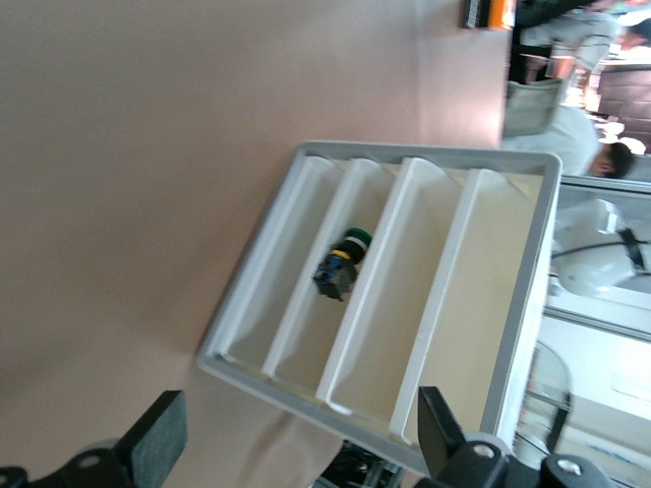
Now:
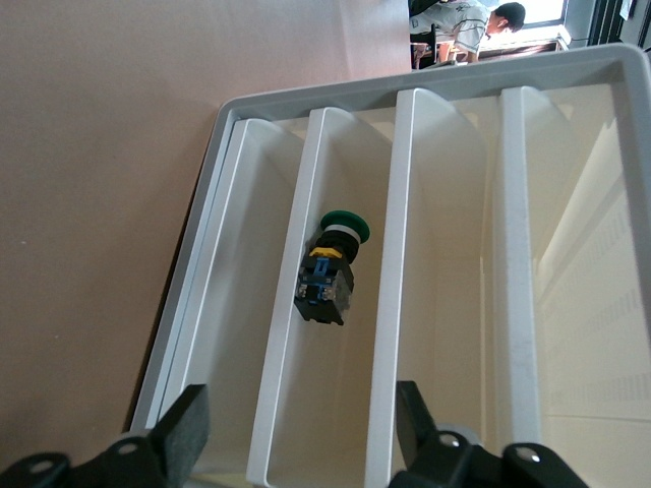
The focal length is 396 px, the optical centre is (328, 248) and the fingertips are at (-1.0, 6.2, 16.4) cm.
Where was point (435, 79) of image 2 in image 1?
[430, 154]
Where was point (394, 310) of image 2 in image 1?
[360, 296]
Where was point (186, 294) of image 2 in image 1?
[251, 263]
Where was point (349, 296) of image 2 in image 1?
[349, 284]
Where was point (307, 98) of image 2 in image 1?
[352, 150]
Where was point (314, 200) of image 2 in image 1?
[343, 218]
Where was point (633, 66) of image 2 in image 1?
[551, 170]
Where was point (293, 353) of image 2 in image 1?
[307, 312]
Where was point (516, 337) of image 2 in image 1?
[423, 325]
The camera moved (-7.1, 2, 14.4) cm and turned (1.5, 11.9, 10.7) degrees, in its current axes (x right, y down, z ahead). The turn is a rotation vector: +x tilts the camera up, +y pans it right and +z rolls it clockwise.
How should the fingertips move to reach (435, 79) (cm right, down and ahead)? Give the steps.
Match in image 1: (430, 154)
Lens distortion: small
With the camera's turn undone = (430, 154) rotated by (-1.5, -11.9, -10.7) degrees = (328, 158)
Shift in x = 328 - 435 = -107 px
Pixels from centre = 328 - 328 = 0 px
Depth = (focal length × move right - pixels from centre × move ahead) / shift = (396 × (-7.1) - 0 × 14.4) / (-107) = (-2811.6 - 0) / (-107) = -2811.6 / (-107) = 26.3 cm
Right of the camera = (x - centre x) × depth / focal length = (435 - 328) × 26.3 / 396 = 7.1 cm
Down from the camera = (y - centre y) × depth / focal length = (79 - 248) × 26.3 / 396 = -11.2 cm
From the fingertips = (right, down, depth) - fingertips = (7.1, -11.2, 26.3) - (-1.0, 6.2, 16.4) = (8.1, -17.4, 9.9) cm
If I closed now, would that point be between the fingertips? no
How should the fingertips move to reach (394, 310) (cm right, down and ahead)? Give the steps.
Match in image 1: (360, 296)
Lens distortion: small
With the camera's turn undone = (360, 296) rotated by (-1.5, -11.9, -10.7) degrees = (287, 308)
Shift in x = 287 - 394 = -107 px
Pixels from centre = 287 - 328 = -41 px
Depth = (focal length × move right - pixels from centre × move ahead) / shift = (396 × (-7.1) - (-41) × 14.4) / (-107) = (-2811.6 - (-590.4)) / (-107) = -2221.2 / (-107) = 20.8 cm
Right of the camera = (x - centre x) × depth / focal length = (394 - 328) × 20.8 / 396 = 3.5 cm
Down from the camera = (y - centre y) × depth / focal length = (310 - 248) × 20.8 / 396 = 3.3 cm
From the fingertips = (right, down, depth) - fingertips = (3.5, 3.3, 20.8) - (-1.0, 6.2, 16.4) = (4.5, -2.9, 4.4) cm
If I closed now, would that point be between the fingertips? no
